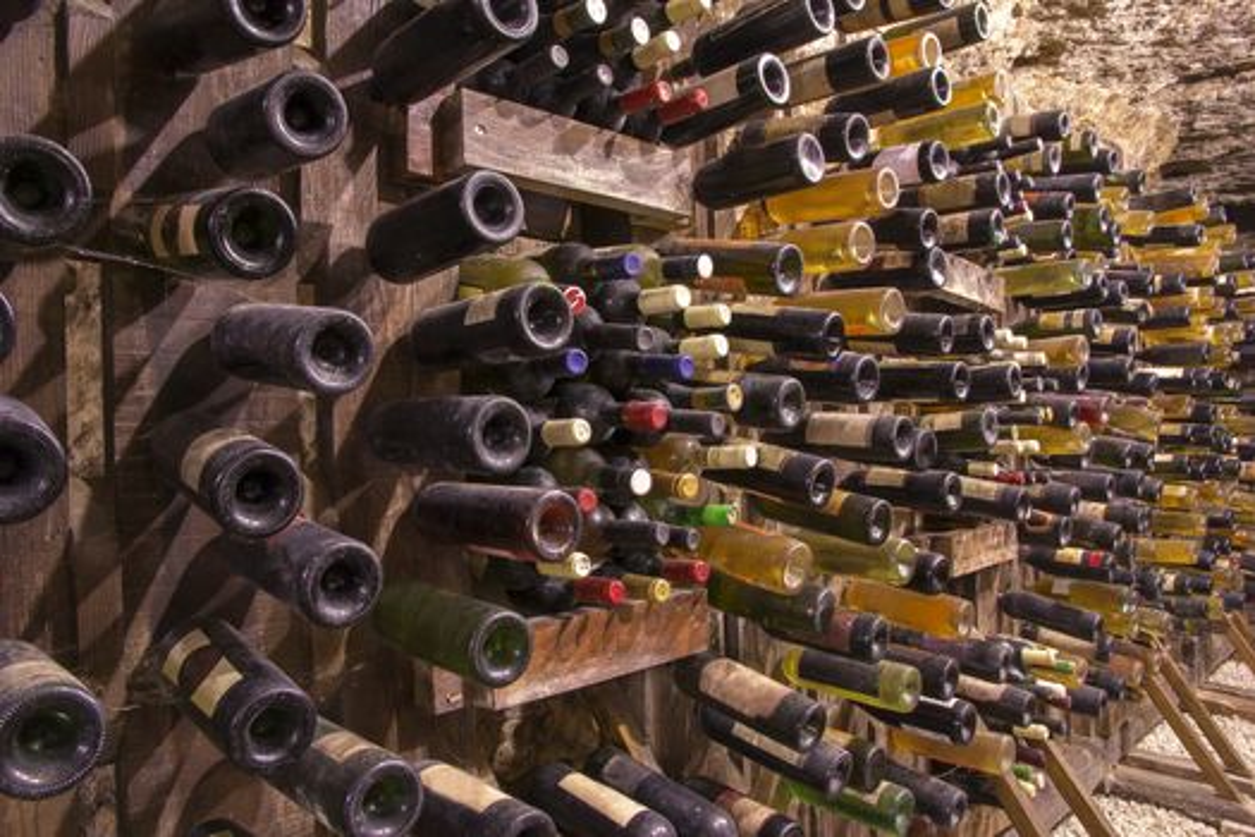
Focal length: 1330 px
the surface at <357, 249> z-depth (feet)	4.3
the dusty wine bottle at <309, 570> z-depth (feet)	3.5
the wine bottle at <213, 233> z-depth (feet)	3.5
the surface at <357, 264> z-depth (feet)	4.3
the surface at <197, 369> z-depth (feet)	3.9
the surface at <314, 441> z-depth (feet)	4.3
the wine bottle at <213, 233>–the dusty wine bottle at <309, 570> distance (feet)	0.9
